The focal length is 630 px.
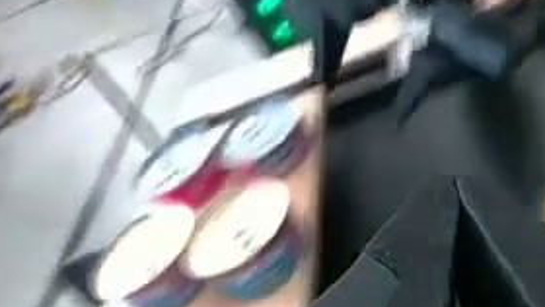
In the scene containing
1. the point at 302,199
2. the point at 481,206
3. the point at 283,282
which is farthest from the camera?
the point at 302,199

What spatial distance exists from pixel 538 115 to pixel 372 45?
0.254 metres

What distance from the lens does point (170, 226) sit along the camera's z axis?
21.67 inches

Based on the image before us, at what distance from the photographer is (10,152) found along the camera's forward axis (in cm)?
342.0

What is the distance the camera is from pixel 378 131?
2.078 ft

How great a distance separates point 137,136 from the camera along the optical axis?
2.883m

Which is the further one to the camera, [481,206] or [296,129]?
[296,129]

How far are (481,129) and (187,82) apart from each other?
8.240ft

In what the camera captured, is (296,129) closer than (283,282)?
No

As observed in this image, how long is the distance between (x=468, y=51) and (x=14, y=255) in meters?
2.598

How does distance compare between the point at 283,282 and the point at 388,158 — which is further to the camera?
the point at 388,158

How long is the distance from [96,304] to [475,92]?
0.409 meters

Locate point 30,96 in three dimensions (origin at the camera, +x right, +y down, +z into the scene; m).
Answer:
(-1.340, -0.339, 3.890)

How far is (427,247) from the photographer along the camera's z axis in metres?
0.075

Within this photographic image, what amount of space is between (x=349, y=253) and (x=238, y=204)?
0.103m

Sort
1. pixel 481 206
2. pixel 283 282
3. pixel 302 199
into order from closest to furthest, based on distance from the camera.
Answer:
1. pixel 481 206
2. pixel 283 282
3. pixel 302 199

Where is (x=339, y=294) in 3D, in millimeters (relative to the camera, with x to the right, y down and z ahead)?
(7, 14, 66)

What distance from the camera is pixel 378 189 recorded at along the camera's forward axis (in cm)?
57.4

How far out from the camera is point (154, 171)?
0.657 m

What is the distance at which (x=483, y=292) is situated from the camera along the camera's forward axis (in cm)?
8.1

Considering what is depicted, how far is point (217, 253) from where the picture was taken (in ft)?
1.613

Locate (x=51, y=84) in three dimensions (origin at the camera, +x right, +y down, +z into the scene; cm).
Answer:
(-121.8, -40.3, 385.3)

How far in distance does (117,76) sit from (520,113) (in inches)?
121.24
